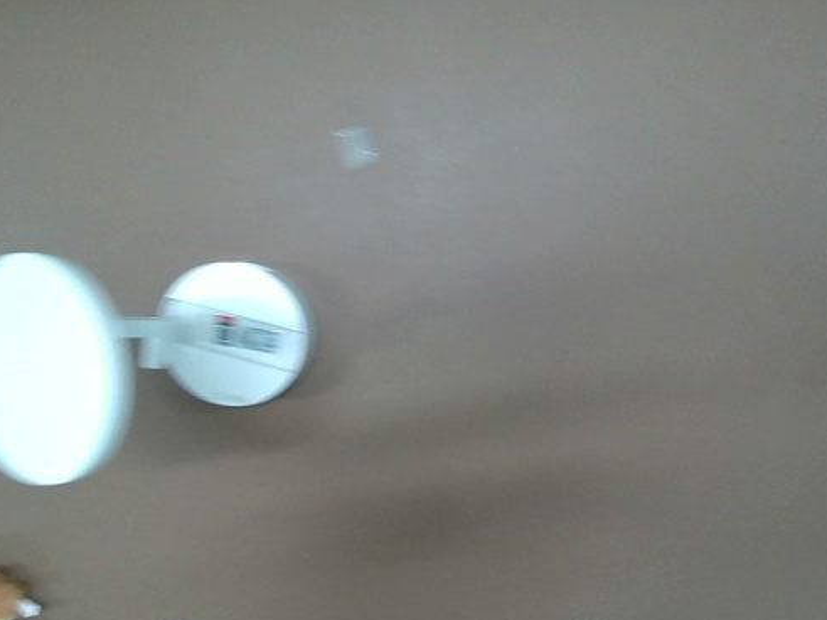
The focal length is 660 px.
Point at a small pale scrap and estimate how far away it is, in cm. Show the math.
Pixel: (356, 145)
Endpoints: (350, 128), (362, 167)
Size in pixels = √((362 - 350)² + (167 - 128)²) = 41 px
Actual size ≈ 3.2 cm
Depth = focal length × actual size / size in pixels = 660 × 3.2 / 41 = 51.5 cm
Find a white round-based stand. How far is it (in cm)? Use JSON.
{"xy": [41, 363], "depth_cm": 31.9}
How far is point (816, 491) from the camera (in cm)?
57.5
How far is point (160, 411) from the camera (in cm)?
57.5
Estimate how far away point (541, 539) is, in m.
0.591
